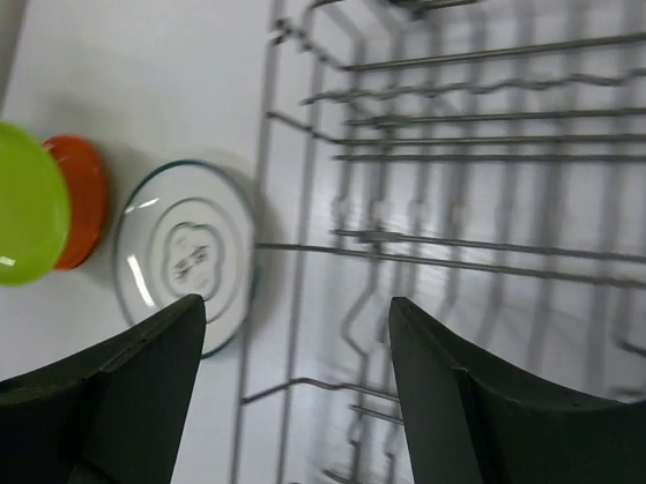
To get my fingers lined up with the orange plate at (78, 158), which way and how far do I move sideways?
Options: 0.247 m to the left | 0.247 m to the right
0.247 m to the left
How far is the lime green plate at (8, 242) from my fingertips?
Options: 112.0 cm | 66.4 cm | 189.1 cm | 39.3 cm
39.3 cm
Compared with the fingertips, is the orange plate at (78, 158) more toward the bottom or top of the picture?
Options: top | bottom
top
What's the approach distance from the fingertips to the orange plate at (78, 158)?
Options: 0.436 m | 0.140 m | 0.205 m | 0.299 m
0.299 m
